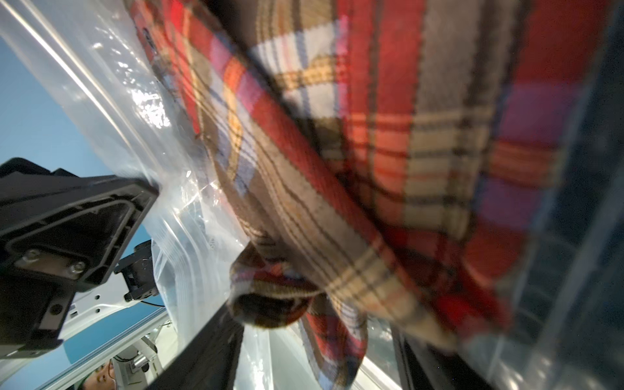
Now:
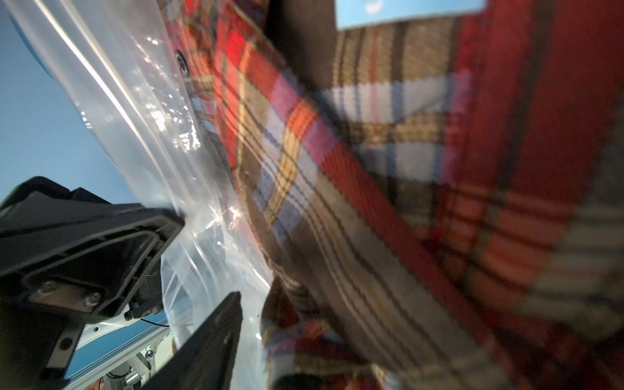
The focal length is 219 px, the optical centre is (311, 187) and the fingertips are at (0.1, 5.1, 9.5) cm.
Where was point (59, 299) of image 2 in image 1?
[45, 267]
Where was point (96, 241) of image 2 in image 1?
[73, 210]
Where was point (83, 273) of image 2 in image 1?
[67, 244]
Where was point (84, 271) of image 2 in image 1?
[68, 242]
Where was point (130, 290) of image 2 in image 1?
[113, 258]
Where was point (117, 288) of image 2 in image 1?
[100, 257]
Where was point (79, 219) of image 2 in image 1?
[56, 190]
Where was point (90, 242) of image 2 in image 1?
[68, 210]
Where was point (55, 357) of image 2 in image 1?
[46, 320]
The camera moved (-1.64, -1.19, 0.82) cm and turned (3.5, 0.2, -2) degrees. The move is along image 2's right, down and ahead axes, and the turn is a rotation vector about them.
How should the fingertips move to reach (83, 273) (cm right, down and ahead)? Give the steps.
In image 1: (67, 244)
Lens distortion: small, but non-square pixels can throw off triangulation
Depth by eye ≈ 12.2 cm
Right of the camera ≈ -12.7 cm
Down from the camera ≈ 4.5 cm
From the fingertips = (right, down, depth) - fingertips = (-12.7, 4.5, 12.2) - (0.1, 5.1, 9.5) = (-12.8, -0.6, 2.7) cm
If I closed now, would that point be between the fingertips? no
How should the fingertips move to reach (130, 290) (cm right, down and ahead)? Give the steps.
In image 1: (113, 258)
Lens distortion: small, but non-square pixels can throw off triangulation
Depth by eye ≈ 13.9 cm
Right of the camera ≈ -11.5 cm
Down from the camera ≈ 6.1 cm
From the fingertips = (right, down, depth) - fingertips = (-11.5, 6.1, 13.9) - (0.1, 5.1, 9.5) = (-11.6, 1.0, 4.4) cm
If I closed now, would that point be between the fingertips? no
